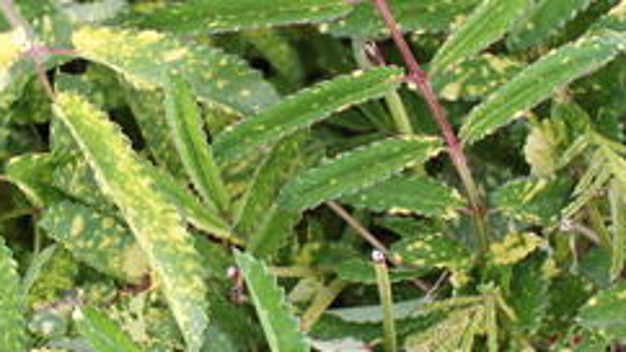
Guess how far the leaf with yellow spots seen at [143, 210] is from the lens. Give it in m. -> About 0.453 m from the camera.
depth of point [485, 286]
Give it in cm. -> I'd estimate 47.5 cm.
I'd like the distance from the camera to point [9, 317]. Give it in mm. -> Looks like 468 mm.
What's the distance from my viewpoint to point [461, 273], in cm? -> It's about 48.0 cm away.
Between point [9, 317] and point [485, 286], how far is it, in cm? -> Best guess: 8.9 cm.
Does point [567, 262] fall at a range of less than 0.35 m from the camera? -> no
